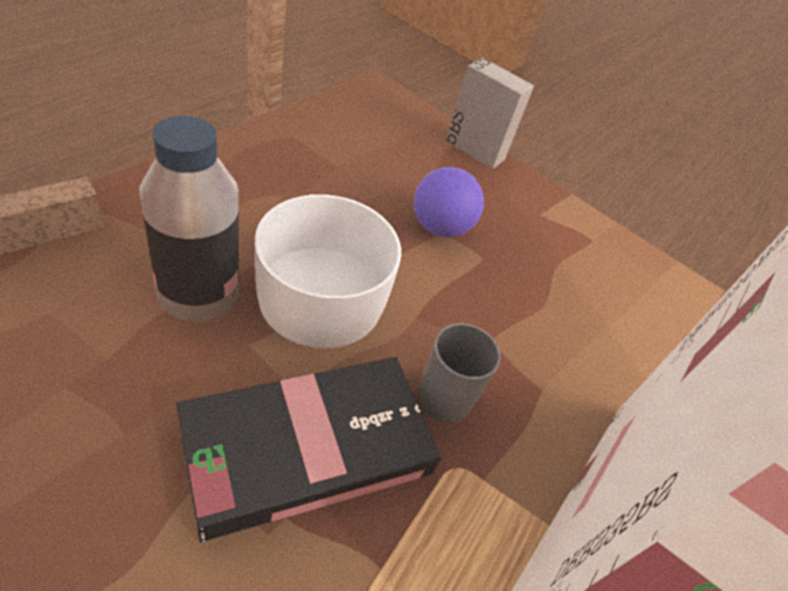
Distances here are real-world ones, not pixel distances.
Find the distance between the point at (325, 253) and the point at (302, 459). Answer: 16.2 cm
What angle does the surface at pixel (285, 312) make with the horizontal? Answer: 88 degrees
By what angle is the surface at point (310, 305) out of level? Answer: 90 degrees
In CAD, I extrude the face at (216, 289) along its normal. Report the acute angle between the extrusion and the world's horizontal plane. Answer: 0 degrees
